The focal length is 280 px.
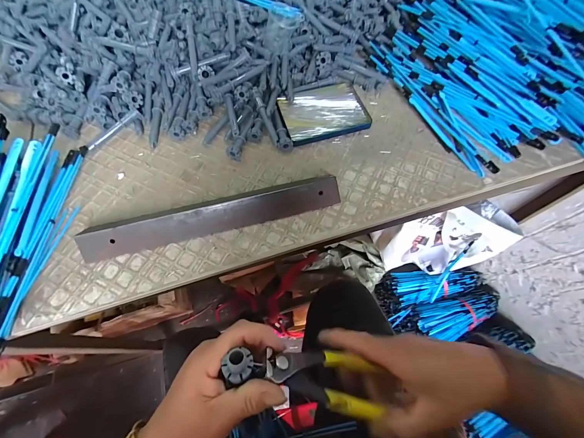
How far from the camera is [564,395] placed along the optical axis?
0.21 meters

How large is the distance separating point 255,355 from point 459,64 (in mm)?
497

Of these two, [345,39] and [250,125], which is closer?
[250,125]

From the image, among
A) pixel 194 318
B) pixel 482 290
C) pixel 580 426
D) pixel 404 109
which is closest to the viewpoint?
pixel 580 426

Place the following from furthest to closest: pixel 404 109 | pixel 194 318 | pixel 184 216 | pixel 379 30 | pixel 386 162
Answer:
pixel 194 318
pixel 379 30
pixel 404 109
pixel 386 162
pixel 184 216

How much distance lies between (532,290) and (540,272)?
0.07m

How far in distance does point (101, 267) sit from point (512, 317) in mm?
1101

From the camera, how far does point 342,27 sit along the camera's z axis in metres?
0.47

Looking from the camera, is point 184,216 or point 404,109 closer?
point 184,216

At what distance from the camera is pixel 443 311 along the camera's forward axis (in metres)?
0.85

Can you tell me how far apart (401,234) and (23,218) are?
761mm

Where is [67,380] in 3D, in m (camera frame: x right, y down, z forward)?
(-0.702, 0.504, 0.864)

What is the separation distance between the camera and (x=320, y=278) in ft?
3.15

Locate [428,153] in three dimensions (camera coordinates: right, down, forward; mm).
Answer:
(197, -94, 400)

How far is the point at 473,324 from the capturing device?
32.66 inches

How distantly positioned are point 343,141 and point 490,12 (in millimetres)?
313

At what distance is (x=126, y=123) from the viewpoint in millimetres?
405

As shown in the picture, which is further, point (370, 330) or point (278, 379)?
point (370, 330)

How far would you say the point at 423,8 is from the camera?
0.47 metres

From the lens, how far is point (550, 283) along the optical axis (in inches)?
28.28

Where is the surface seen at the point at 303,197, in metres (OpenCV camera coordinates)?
(0.015, -0.027, 0.354)

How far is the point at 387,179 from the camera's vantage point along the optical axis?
382 millimetres

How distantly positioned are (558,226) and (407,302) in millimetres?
419
